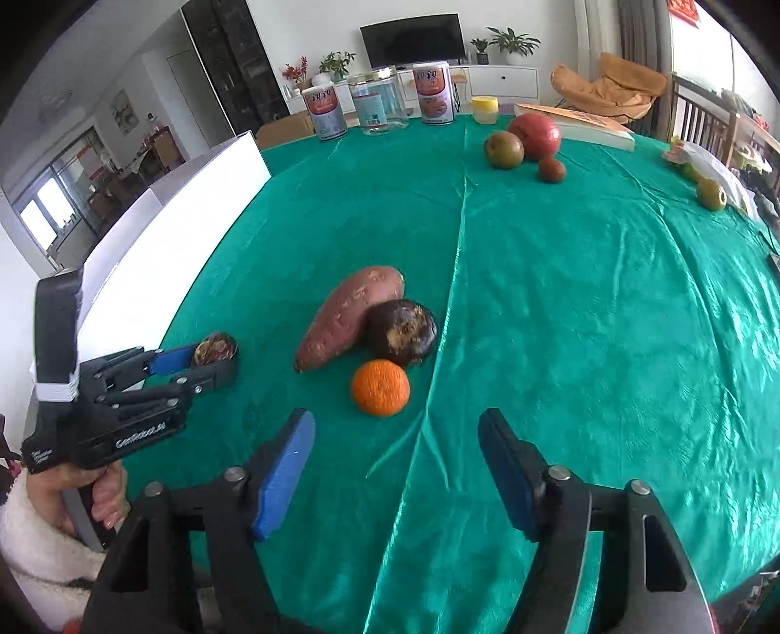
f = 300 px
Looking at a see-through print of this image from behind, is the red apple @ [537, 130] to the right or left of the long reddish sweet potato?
left
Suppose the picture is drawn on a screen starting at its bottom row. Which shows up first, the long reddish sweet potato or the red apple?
the long reddish sweet potato
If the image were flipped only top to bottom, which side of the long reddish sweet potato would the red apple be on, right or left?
right
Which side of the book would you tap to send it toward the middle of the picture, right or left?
right
